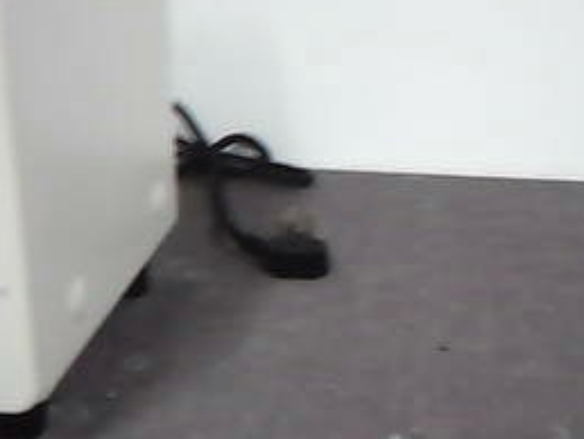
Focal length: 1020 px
Question: Which sits further from the lens, the spot at <413, 177> or the spot at <374, 424>?
Answer: the spot at <413, 177>

Question: distance from camera to the spot at <573, 30>?
Answer: roughly 719 mm

Question: Distance of the spot at <218, 191> from camera < 1000 mm? True or false?
Answer: true

Question: From this vantage point, how far off is the spot at <275, 7>?
Answer: roughly 743 mm

Question: Okay, how far behind the spot at <5, 372> does the spot at <410, 161> sit?
Answer: roughly 379 mm

